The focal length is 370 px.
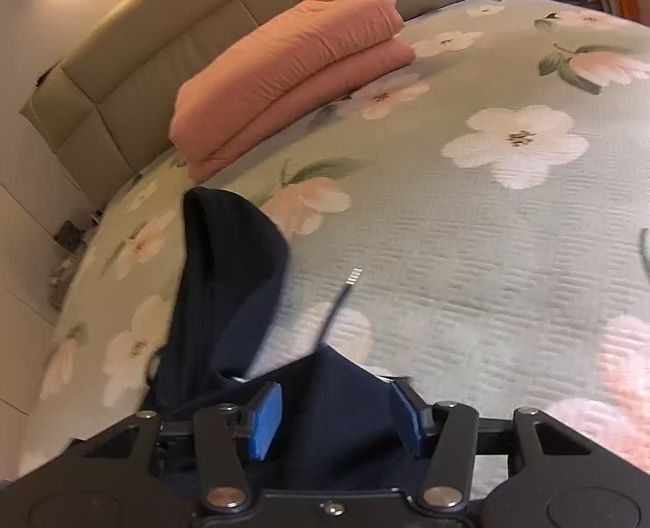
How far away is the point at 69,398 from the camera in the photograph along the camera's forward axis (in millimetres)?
530

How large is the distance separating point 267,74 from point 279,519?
80.8 cm

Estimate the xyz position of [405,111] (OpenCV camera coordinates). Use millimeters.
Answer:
(135, -263, 588)

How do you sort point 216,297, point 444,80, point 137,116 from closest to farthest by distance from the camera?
point 216,297 < point 444,80 < point 137,116

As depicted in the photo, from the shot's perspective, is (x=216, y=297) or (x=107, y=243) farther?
(x=107, y=243)

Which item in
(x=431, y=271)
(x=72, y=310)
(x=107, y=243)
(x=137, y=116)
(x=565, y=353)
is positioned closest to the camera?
(x=565, y=353)

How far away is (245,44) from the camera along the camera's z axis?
0.872 meters

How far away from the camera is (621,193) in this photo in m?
0.281

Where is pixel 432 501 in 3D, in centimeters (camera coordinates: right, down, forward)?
(1.8, 4.0, 5.2)

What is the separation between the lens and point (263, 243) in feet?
1.412

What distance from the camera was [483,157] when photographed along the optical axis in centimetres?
41.3

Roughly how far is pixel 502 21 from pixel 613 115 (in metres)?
0.601

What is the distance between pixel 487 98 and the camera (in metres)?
0.507

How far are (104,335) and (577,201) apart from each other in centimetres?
75.4

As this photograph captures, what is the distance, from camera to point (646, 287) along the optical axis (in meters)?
0.215

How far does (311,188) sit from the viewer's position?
1.809ft

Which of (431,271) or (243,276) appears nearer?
(431,271)

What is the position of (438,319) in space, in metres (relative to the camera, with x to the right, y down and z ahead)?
(0.096, 0.046, 0.301)

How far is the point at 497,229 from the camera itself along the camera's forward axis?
33.3 cm

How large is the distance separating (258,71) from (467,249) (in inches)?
24.18

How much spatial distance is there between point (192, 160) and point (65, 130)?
2.771ft

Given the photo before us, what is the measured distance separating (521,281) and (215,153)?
71.9 centimetres
